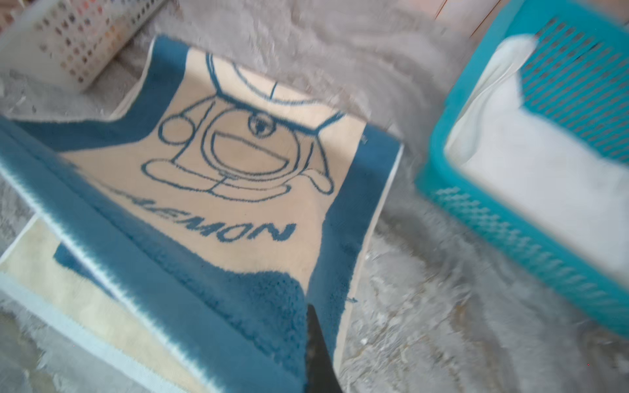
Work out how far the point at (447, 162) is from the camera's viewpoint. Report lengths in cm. It's about 19.0 cm away.
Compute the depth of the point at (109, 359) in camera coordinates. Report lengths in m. I'd estimate 0.233 m.
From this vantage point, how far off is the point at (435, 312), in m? Looks like 0.257 m.
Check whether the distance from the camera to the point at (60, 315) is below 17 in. Yes
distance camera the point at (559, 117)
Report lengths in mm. Approximately 288 mm.
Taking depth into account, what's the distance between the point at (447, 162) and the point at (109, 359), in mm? Straight line: 383 mm.
